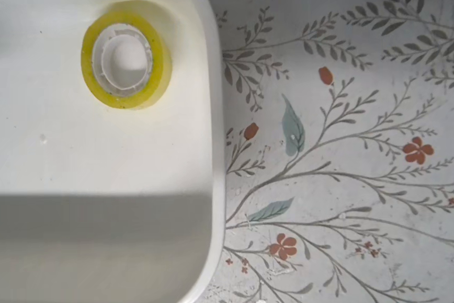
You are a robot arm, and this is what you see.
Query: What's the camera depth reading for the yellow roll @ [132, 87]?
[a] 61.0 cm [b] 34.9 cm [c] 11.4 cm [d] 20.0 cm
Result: d
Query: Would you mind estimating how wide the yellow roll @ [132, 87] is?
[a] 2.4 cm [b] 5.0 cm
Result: b
